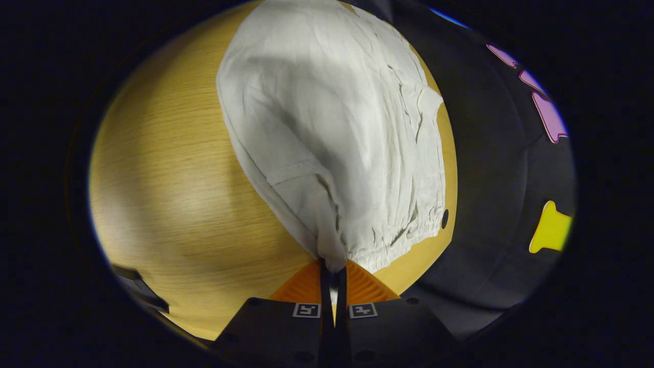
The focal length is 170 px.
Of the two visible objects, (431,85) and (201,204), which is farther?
(431,85)

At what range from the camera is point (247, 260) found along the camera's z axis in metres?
0.108

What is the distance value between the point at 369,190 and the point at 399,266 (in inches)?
7.76

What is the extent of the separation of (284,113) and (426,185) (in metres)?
0.248

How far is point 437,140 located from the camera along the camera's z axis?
0.273 m

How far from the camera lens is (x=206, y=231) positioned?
0.296ft

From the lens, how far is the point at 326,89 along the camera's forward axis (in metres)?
0.120

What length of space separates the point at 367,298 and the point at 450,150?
0.447m

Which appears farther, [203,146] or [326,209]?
[326,209]

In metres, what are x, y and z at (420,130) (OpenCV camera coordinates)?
(0.155, -0.111, 0.227)

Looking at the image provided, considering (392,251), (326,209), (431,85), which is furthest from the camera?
(431,85)

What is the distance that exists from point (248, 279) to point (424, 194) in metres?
0.272

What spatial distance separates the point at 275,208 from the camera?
0.379ft

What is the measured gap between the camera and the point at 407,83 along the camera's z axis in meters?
0.199

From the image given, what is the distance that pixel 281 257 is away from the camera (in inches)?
4.89

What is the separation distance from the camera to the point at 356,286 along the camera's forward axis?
9.0 centimetres

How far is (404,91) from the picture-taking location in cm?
20.0

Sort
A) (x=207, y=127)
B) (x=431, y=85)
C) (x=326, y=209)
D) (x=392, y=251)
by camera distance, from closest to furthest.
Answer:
(x=207, y=127) < (x=326, y=209) < (x=392, y=251) < (x=431, y=85)

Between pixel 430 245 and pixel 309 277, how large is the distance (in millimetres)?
348

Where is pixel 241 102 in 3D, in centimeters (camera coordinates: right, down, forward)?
(-6.1, -6.9, 8.9)

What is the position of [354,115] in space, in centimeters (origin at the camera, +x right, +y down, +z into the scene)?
(2.5, -7.7, 13.9)

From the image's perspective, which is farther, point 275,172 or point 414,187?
point 414,187

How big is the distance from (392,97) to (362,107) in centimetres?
6.9
